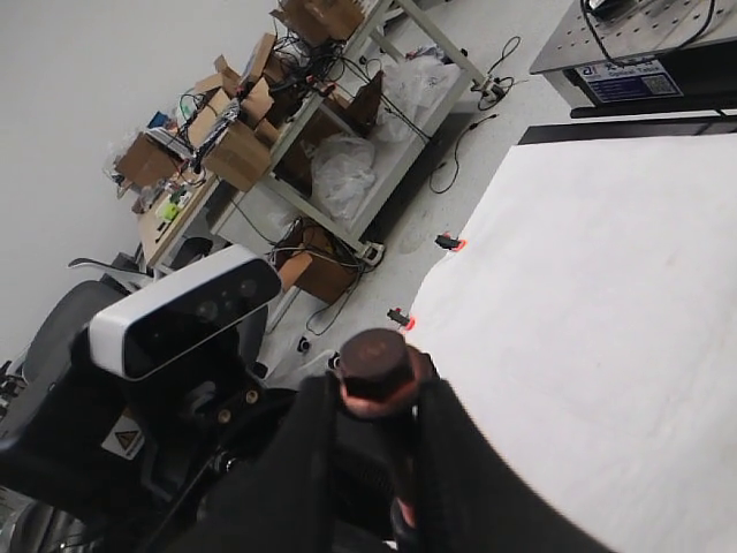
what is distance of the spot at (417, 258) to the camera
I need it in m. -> 2.36 m.
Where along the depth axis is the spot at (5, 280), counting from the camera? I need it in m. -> 3.72 m.
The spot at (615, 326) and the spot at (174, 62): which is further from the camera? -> The spot at (174, 62).
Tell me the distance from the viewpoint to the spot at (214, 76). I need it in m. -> 3.23 m.
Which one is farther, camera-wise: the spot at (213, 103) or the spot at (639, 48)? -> The spot at (213, 103).
